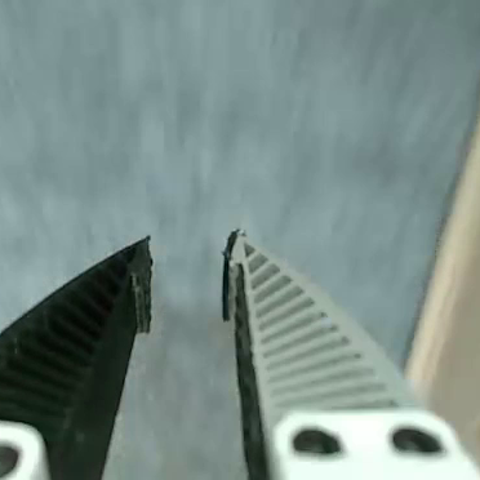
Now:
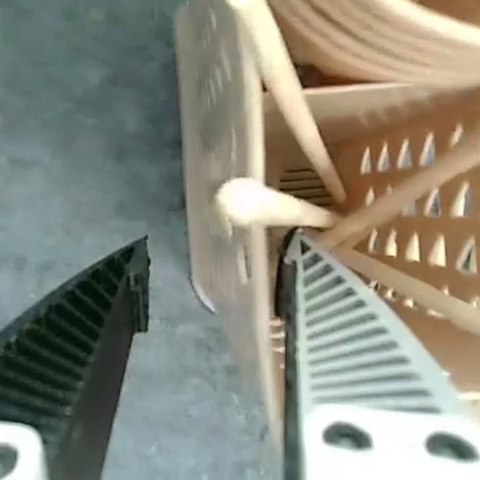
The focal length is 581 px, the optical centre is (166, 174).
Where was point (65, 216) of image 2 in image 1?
[286, 8]
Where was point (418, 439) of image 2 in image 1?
on the gripper
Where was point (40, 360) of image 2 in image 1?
on the gripper
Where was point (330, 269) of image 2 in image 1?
on the gripper
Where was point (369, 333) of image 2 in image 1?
on the gripper
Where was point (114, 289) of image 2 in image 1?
on the gripper
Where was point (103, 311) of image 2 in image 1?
on the gripper
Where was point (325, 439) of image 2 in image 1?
on the gripper
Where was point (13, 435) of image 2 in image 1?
on the gripper
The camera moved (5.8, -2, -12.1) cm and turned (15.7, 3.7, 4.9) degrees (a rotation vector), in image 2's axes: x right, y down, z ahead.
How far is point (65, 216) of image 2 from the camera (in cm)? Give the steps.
Same point in image 1: (286, 8)
Lens distortion: small
With the camera's turn undone = (286, 8) rotated by (-15.7, -3.7, -4.9) degrees = (236, 165)
Parallax in x = 236 − 65 = 171 px
Pixels from centre = 236 − 166 = 70 px
Depth = (focal length × move right − pixels from centre × move ahead) / parallax = (581 × 5.8 − 70 × (-12.1)) / 171 = (3369.8 − (-847)) / 171 = 4216.8 / 171 = 24.7 cm
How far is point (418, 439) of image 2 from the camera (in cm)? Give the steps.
Same point in image 1: it moves with the camera, so can't triangulate
Depth ≈ 7.3 cm
